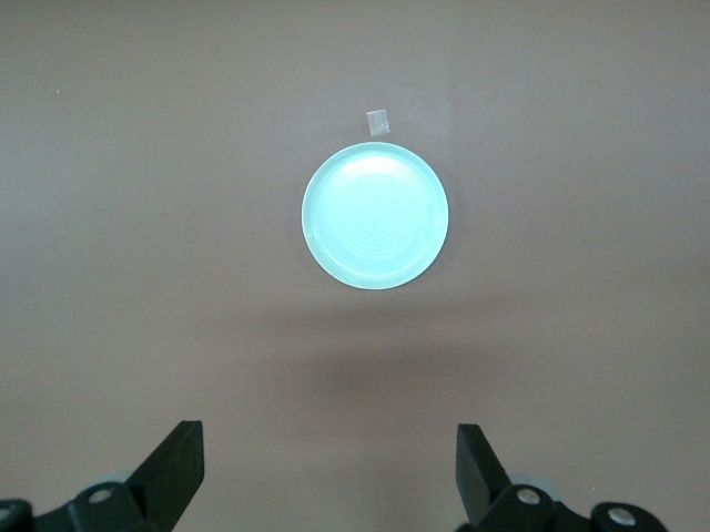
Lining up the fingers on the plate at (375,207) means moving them 3 centimetres right and 11 centimetres up.
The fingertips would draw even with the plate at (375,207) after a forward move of 40 centimetres.
